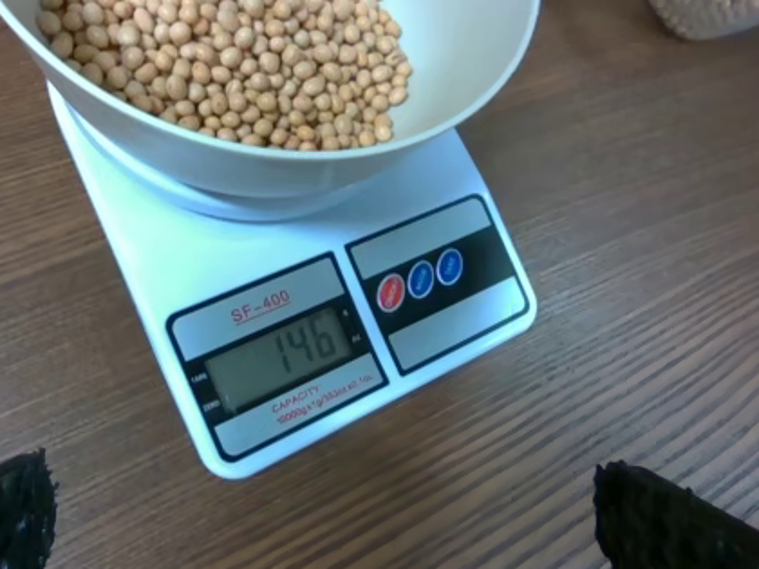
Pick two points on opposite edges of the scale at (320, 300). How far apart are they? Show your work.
Physical size: about 14.9 cm
Edges: (130, 289), (463, 147)
Size in pixels = sqrt((463 - 130)^2 + (289 - 147)^2) = 362 px
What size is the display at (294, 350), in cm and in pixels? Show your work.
Physical size: about 5.2 cm
Edges: (215, 388), (342, 328)
Size in pixels = sqrt((342 - 215)^2 + (388 - 328)^2) = 140 px
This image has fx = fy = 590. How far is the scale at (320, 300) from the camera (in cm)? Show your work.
Depth = focal length * physical size / size in pixels = 590 * 14.9 / 362 = 24.3 cm
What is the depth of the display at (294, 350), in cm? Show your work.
Depth = focal length * physical size / size in pixels = 590 * 5.2 / 140 = 21.9 cm
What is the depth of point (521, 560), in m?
0.234
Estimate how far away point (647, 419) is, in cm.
26.7
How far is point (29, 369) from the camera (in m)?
0.209
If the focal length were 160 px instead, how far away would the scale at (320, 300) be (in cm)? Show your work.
Depth = focal length * physical size / size in pixels = 160 * 14.9 / 362 = 6.6 cm
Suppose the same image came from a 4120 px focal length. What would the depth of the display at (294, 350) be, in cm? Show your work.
Depth = focal length * physical size / size in pixels = 4120 * 5.2 / 140 = 153.0 cm
